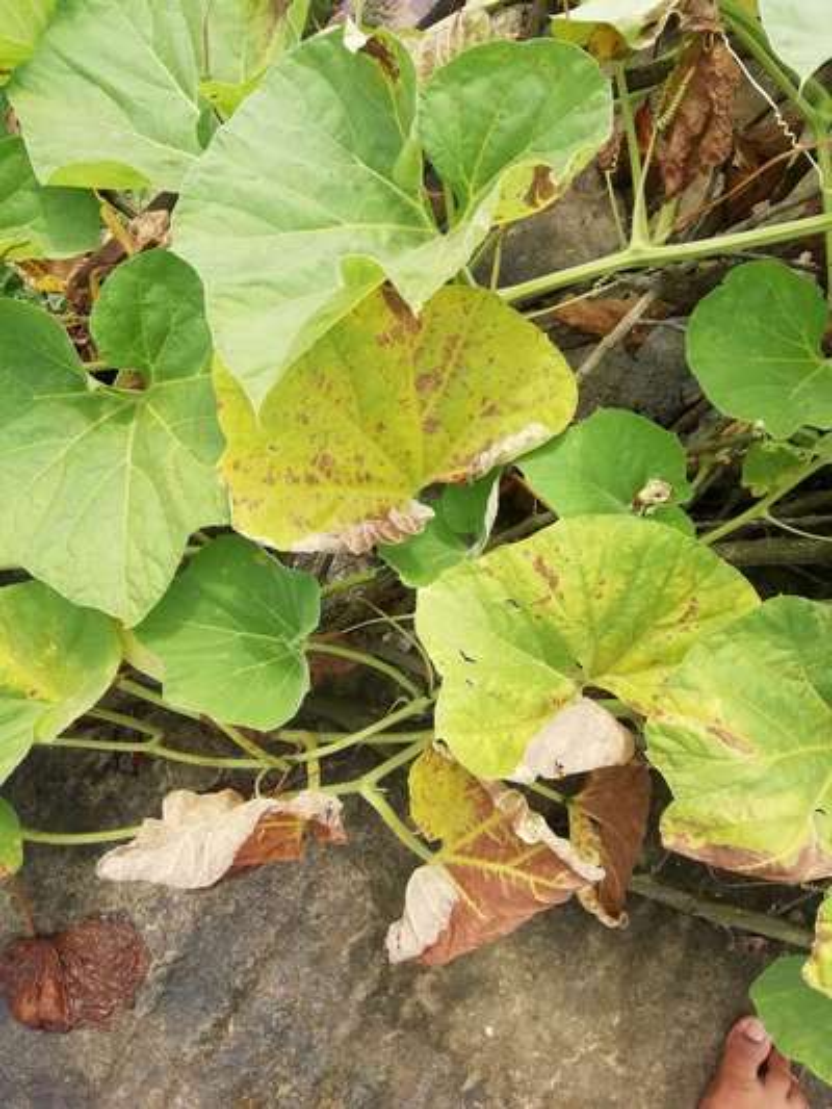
The physical length of the yellowing leaf with brown spots at x=387, y=419 comes to roughly 17.5 centimeters.
Between the green stem at x=154, y=752 and the large green leaf at x=358, y=184, the distance is 39.9 centimeters.
Measured end to end, the large green leaf at x=358, y=184 is approximately 20.0 centimeters.
The range from the camera to the green stem at x=154, y=752 is 111.7 centimeters.
Of the vine stem at x=720, y=912 and the brown dried leaf at x=219, y=837, the one farther from the camera is the vine stem.
At its longest, the brown dried leaf at x=219, y=837 measures roughly 12.8 centimeters.
